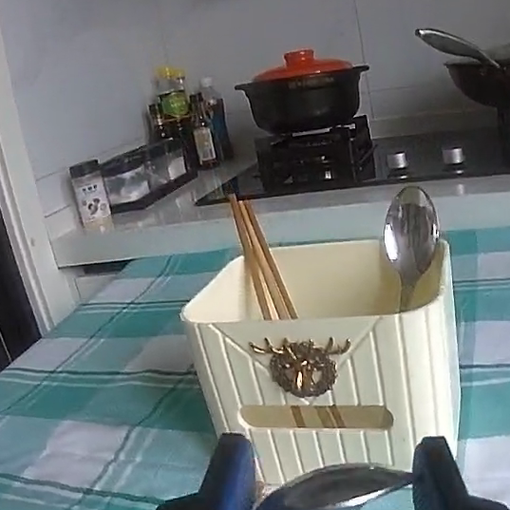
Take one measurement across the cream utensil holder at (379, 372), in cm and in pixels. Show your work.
Real size ≈ 15.8 cm
Edges: (198, 376), (455, 343)
Apparent size = sqrt((455 - 198)^2 + (376 - 343)^2) = 259 px
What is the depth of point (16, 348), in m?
0.97
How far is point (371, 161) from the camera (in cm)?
102.5
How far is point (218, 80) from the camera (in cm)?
133.3
